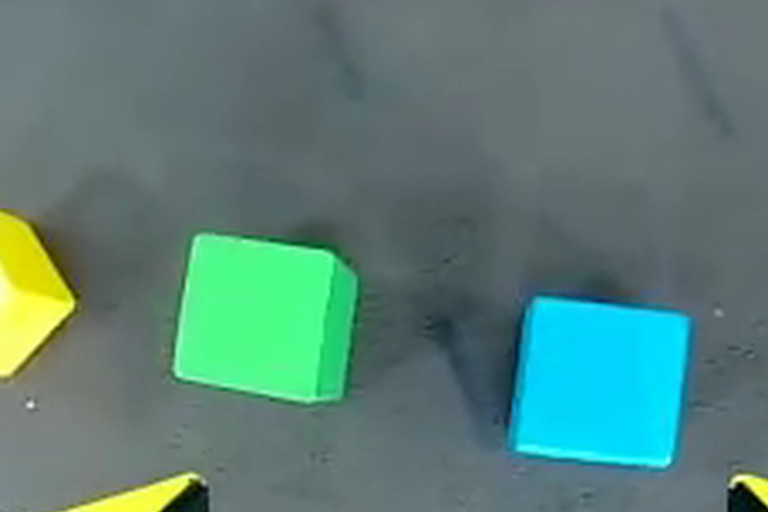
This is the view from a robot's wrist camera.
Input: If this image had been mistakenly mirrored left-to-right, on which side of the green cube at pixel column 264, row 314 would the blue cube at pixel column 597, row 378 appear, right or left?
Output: left
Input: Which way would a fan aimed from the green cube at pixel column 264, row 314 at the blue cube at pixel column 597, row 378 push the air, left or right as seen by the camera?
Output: right
